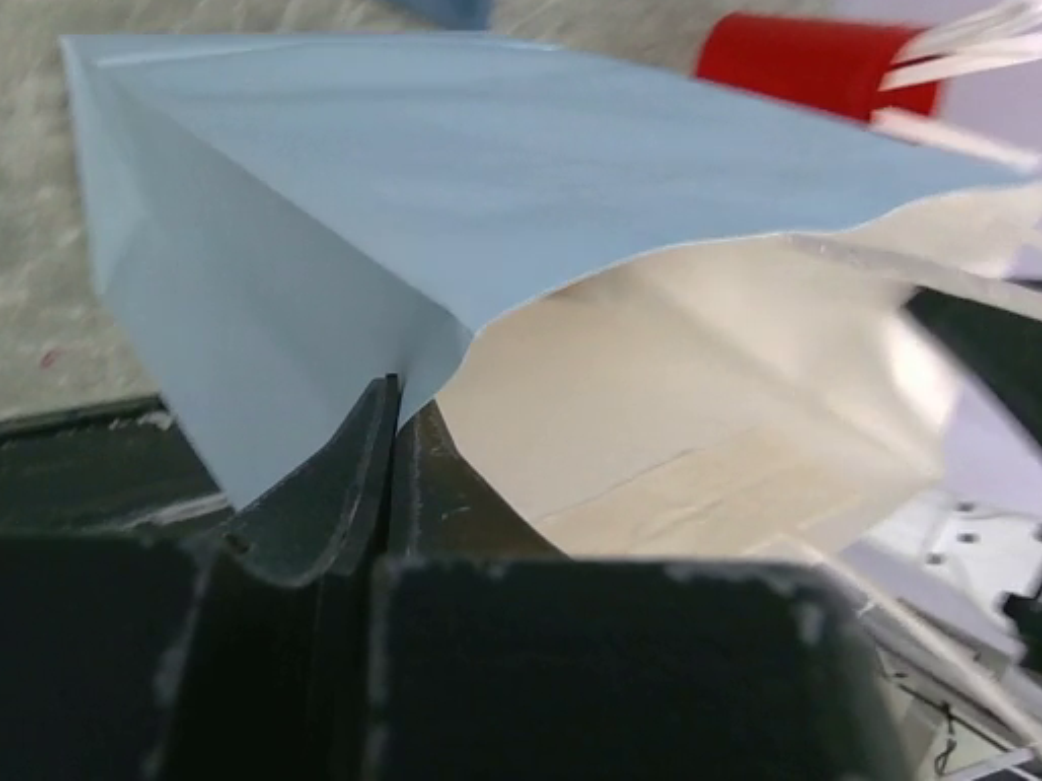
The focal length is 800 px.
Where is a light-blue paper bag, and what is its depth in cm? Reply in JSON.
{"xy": [250, 268], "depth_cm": 21.2}
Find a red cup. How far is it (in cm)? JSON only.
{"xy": [828, 65], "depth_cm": 57.4}
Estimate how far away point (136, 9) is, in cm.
37.4
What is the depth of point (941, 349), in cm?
24.1
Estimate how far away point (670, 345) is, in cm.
29.3
